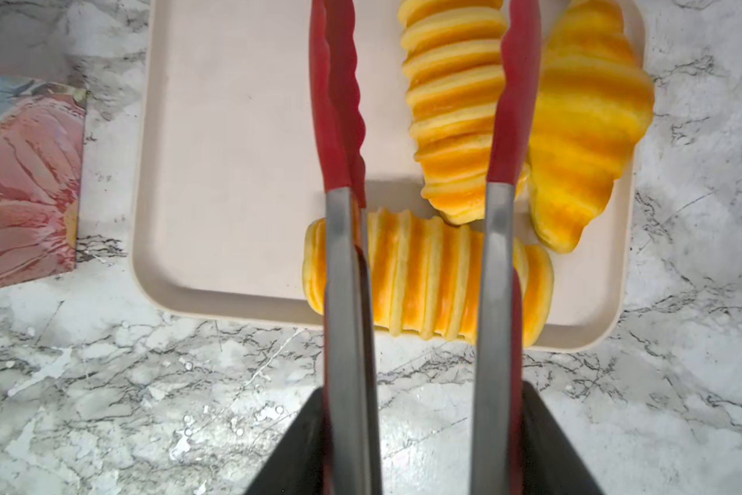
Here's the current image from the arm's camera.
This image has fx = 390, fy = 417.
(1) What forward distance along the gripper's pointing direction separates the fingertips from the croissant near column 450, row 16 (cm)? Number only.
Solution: 16.5
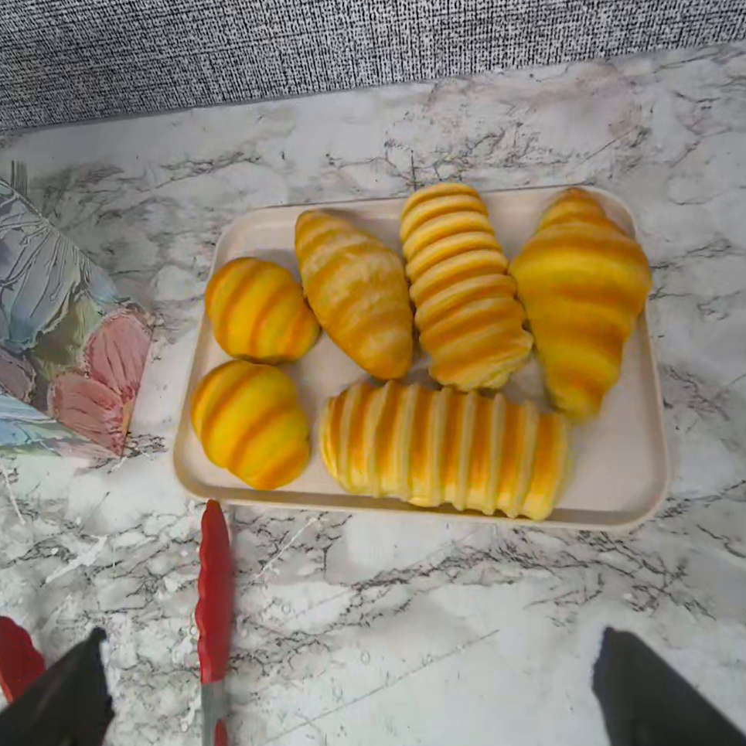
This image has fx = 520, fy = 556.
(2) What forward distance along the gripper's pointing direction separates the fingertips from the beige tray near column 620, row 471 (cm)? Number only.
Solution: 18.7
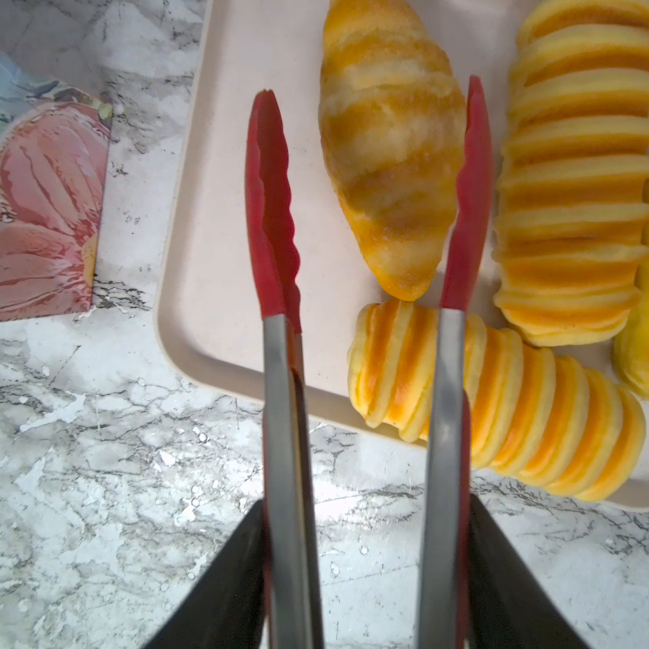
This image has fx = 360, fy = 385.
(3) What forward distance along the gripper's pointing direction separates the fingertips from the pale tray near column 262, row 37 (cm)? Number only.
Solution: 16.6
